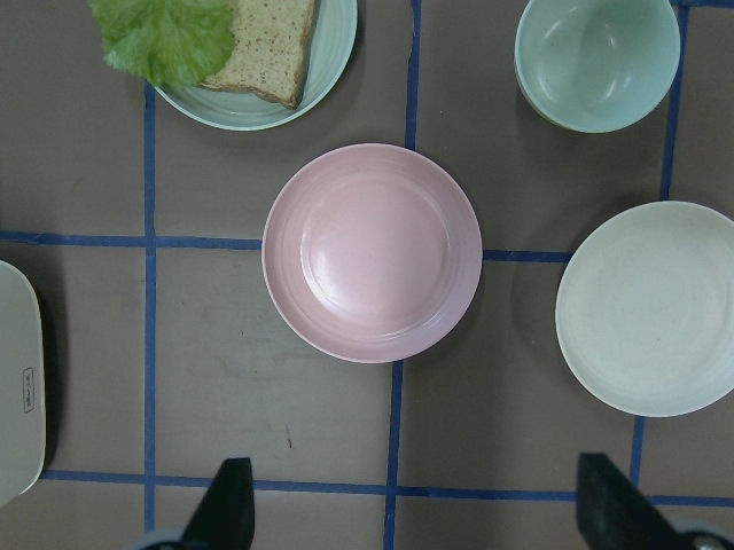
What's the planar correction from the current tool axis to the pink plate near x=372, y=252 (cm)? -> left 1.1 centimetres, up 4.4 centimetres
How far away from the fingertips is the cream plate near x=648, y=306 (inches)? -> about 16.8 inches
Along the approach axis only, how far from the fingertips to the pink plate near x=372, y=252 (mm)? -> about 348 millimetres
